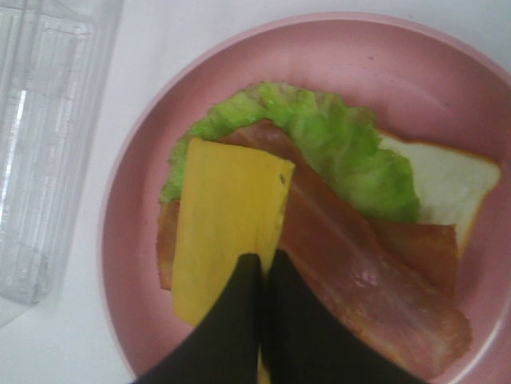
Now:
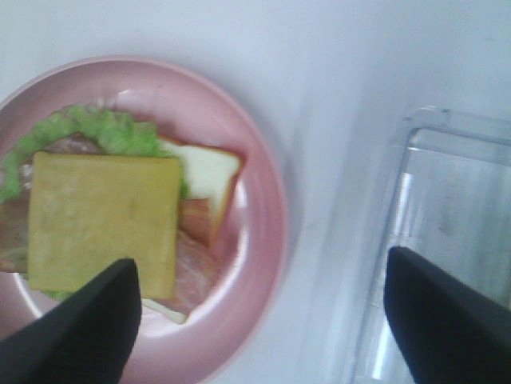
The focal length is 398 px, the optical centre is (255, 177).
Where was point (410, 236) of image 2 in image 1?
out of view
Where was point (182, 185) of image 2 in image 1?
[409, 200]
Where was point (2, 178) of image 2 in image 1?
[168, 172]
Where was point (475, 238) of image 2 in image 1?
out of view
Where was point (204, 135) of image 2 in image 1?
[432, 128]
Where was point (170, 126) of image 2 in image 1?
[381, 114]
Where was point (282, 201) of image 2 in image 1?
out of view
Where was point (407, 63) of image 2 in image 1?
out of view
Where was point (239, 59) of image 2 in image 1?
[494, 17]
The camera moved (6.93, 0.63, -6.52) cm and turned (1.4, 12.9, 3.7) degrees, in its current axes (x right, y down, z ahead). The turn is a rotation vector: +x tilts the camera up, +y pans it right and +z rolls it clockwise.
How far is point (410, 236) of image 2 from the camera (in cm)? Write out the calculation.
Same point in image 1: out of view, so can't triangulate
Estimated depth ≈ 26.8 cm
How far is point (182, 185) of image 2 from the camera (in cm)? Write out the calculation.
Same point in image 1: (409, 200)
Lens distortion: small
With the camera's turn undone = (409, 200) rotated by (-1.4, -12.9, -3.7) degrees = (314, 202)
Disparity in x = 314 − 182 = 132 px
Pixels from centre = 314 − 255 = 59 px
Depth = (focal length × move right − pixels from centre × move ahead) ÷ disparity = (398 × 6.93 − 59 × (-6.52)) ÷ 132 = (2758.14 − (-384.68)) ÷ 132 = 3142.82 ÷ 132 = 23.8 cm
